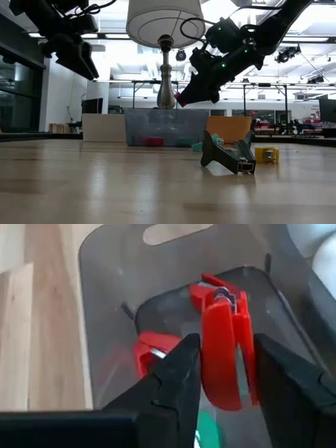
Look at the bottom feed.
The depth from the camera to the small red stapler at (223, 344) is 0.09 m.
